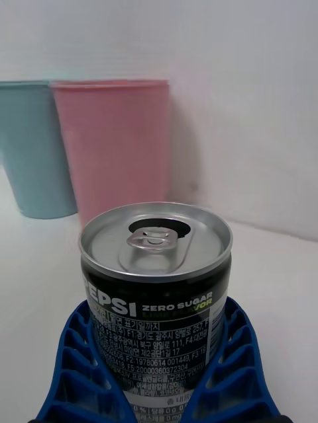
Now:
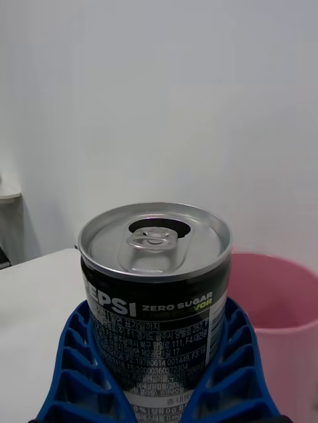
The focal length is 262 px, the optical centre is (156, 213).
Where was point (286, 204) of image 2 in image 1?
[141, 24]
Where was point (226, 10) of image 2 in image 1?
out of view
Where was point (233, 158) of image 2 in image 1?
out of view
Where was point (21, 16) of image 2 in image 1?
out of view
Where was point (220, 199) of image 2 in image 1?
[89, 36]
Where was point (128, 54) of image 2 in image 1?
out of view
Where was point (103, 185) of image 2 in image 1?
out of view
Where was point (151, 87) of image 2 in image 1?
out of view
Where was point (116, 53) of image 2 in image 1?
out of view
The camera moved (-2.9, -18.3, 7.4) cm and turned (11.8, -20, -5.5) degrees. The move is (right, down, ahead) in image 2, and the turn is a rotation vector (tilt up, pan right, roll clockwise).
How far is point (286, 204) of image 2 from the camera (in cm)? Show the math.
In image 1: (141, 24)
Lens distortion: too large to triangulate
Estimated depth ~ 34.1 cm
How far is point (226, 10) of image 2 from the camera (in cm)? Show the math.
In image 1: out of view, so can't triangulate
Estimated depth ~ 34.4 cm
